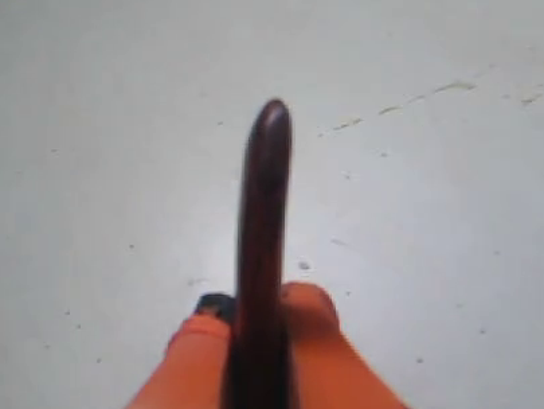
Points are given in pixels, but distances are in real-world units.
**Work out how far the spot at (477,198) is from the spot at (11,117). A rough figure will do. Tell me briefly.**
Roughly 29 cm.

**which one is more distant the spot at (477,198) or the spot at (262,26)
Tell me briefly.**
It's the spot at (262,26).

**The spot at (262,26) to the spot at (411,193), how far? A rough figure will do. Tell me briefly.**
16 cm

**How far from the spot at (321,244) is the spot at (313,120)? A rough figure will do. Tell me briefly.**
That's roughly 8 cm.

